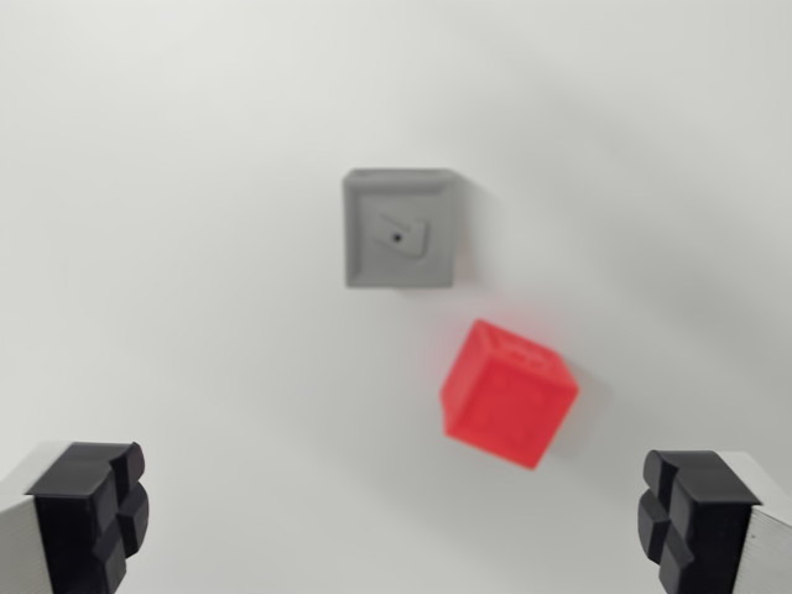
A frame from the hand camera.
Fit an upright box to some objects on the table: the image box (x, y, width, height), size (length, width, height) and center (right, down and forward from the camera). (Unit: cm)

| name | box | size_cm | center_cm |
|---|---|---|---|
| red cube | [442, 321, 137, 148] | [5.7, 5.6, 5.4] | [6.1, 5.0, 35.6] |

